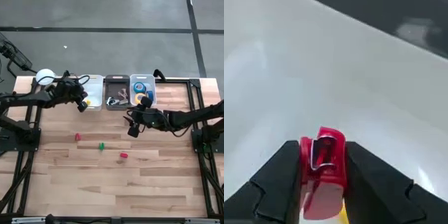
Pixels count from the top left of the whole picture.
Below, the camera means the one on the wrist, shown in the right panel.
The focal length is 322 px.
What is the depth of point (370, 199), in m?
0.074
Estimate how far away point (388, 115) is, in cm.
19.8
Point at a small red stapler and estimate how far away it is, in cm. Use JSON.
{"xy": [322, 185], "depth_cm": 9.2}
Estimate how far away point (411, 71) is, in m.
0.172
